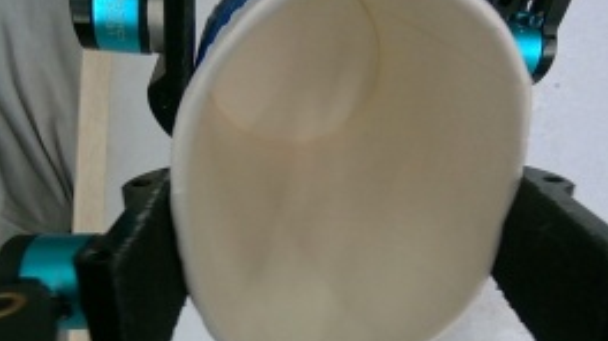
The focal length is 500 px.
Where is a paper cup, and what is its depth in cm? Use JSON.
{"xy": [351, 132], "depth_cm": 14.5}
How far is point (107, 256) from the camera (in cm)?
7.1
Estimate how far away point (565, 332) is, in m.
0.08
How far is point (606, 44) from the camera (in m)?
0.26
